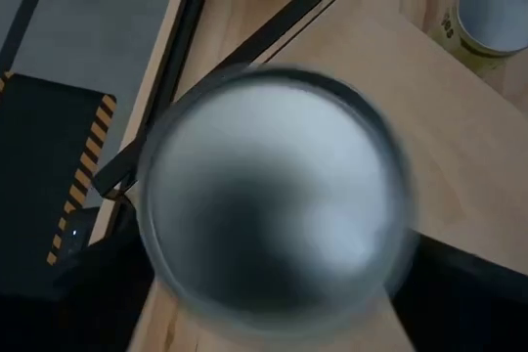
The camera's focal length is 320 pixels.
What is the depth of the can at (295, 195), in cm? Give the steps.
Physical size: about 6.4 cm
Edges: (139, 220), (408, 177)
Apparent size = sqrt((408 - 139)^2 + (220 - 177)^2) = 272 px
Distance = focal length * physical size / apparent size = 320 * 6.4 / 272 = 7.5 cm
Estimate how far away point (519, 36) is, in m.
0.24
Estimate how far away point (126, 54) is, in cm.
128.9
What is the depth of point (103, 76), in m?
1.27
